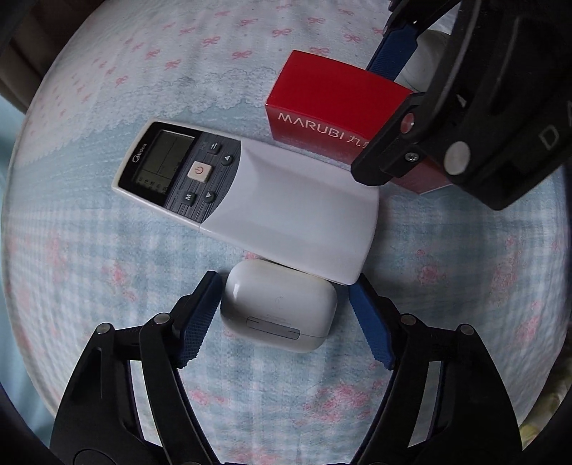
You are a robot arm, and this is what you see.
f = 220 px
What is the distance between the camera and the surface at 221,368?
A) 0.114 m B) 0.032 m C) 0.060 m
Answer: A
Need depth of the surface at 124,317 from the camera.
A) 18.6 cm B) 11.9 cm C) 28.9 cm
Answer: B
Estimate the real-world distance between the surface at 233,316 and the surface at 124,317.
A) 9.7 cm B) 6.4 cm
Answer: A
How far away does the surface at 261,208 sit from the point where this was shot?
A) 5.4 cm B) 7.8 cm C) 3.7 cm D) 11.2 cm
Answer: D
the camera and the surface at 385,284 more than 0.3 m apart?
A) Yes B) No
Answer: B
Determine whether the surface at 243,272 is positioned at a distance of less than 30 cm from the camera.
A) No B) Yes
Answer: B
